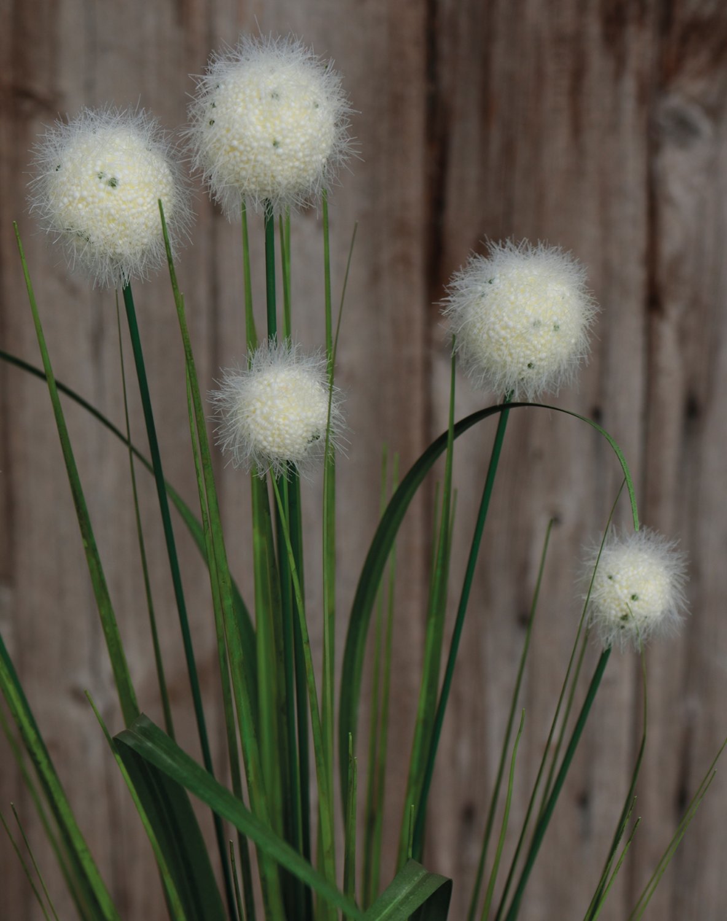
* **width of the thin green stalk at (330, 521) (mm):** 3
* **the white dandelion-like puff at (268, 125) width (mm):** 55
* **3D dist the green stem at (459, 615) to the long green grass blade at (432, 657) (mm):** 24
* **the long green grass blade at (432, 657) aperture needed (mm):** 6
